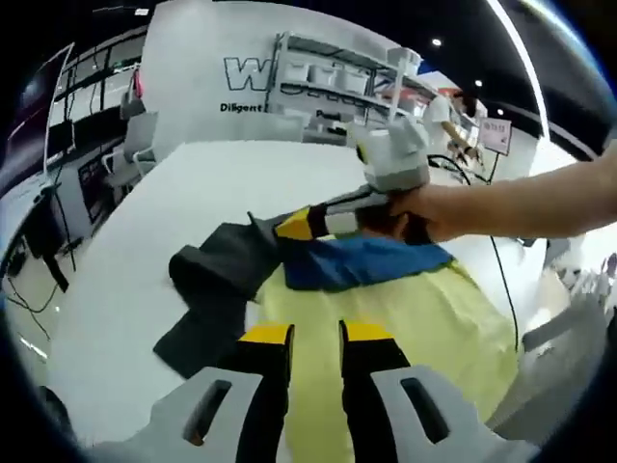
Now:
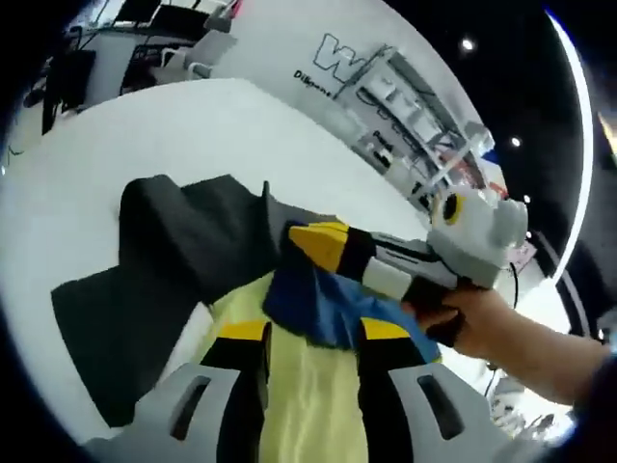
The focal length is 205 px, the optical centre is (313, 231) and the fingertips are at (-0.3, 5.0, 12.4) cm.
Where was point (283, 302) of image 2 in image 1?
[297, 274]
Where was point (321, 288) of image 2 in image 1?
[314, 253]
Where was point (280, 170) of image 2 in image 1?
[259, 191]
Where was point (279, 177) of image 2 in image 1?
[261, 198]
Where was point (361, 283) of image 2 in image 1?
[331, 234]
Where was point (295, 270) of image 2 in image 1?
[296, 252]
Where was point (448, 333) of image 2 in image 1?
[420, 232]
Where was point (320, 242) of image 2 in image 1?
[297, 224]
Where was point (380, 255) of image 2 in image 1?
[329, 212]
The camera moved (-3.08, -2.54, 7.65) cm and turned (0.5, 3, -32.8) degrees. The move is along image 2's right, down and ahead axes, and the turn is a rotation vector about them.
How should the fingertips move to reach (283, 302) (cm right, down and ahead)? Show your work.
In image 1: (297, 274)
Lens distortion: small
Without the rotation = (297, 274) rotated by (-0.5, -3, 32.8) degrees = (265, 257)
Disparity in y = 257 - 302 = -45 px
Pixels from centre = 257 - 231 = 26 px
Depth = (focal length * move down - pixels from centre * move ahead) / disparity = (205 * (-2.54) - 26 * 7.65) / (-45) = (-520.7 - 198.9) / (-45) = -719.6 / (-45) = 16.0 cm
Right of the camera: about -2.4 cm
Down from the camera: about 5.8 cm
Offset = (right, down, depth) - fingertips = (-2.4, 5.8, 16.0) - (-0.3, 5.0, 12.4) = (-2.1, 0.8, 3.6) cm
Between the fingers? no
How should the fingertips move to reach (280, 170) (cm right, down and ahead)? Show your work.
In image 1: (259, 191)
Lens distortion: small
Without the rotation = (259, 191) rotated by (-0.5, -3, 32.8) degrees = (278, 166)
Disparity in y = 166 - 170 = -4 px, too small to triangulate
Depth by eye: about 32.1 cm
Right of the camera: about -5.4 cm
Down from the camera: about -10.0 cm
Offset = (right, down, depth) - fingertips = (-5.4, -10.0, 32.1) - (-0.3, 5.0, 12.4) = (-5.1, -15.0, 19.7) cm
Between the fingers? no
